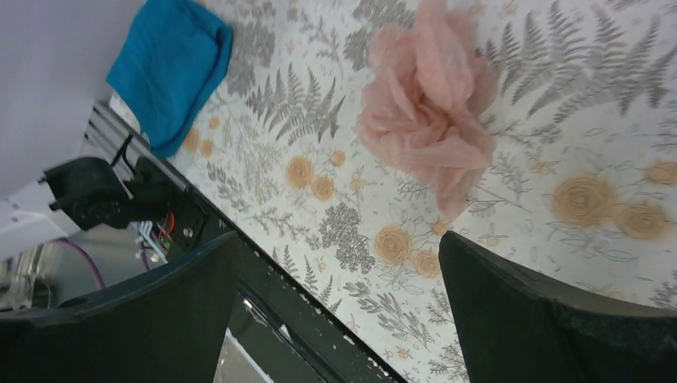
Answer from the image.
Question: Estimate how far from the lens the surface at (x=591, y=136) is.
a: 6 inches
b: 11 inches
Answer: b

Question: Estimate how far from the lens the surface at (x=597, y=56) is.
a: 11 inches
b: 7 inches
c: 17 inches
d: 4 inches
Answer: a

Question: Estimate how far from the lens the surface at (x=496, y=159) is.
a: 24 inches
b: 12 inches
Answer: b

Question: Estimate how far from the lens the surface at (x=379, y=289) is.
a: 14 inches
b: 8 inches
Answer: a

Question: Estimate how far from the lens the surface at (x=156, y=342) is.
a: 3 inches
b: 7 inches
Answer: a

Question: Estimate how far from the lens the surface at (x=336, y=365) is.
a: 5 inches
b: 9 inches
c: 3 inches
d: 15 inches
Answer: d

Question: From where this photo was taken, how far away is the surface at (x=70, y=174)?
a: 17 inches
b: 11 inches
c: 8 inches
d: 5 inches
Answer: a

